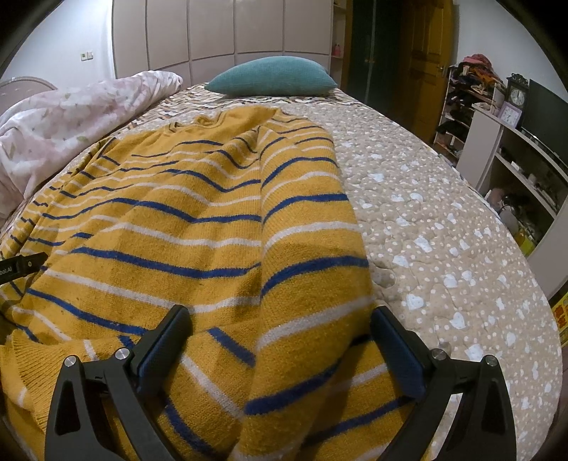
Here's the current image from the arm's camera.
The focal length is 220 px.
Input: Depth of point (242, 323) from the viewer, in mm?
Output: about 101 millimetres
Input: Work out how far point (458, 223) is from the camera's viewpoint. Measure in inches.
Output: about 7.3 inches
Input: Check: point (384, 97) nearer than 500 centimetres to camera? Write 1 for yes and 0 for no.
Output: 1
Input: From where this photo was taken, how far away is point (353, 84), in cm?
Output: about 229.0 centimetres
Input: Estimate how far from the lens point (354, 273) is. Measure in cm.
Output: about 9.9 centimetres
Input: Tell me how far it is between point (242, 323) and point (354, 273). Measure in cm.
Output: about 5.9 centimetres
